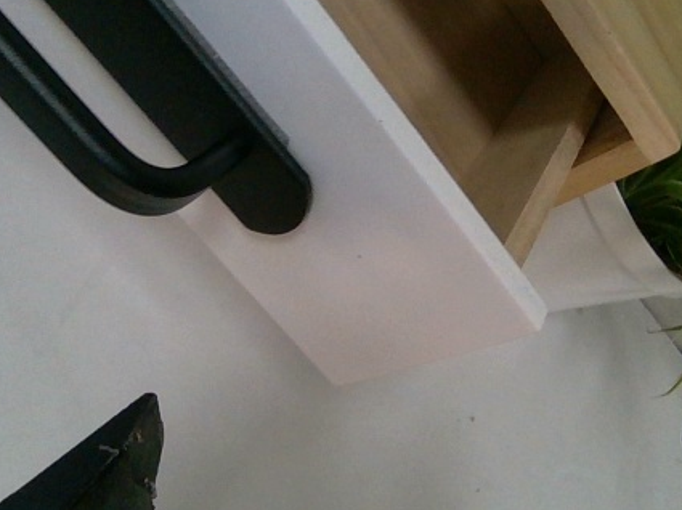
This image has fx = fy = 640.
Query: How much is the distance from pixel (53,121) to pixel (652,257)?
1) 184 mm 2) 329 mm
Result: 2)
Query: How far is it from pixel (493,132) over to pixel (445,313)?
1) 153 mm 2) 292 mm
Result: 1)
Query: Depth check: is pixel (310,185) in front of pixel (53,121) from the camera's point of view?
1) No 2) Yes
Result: 1)
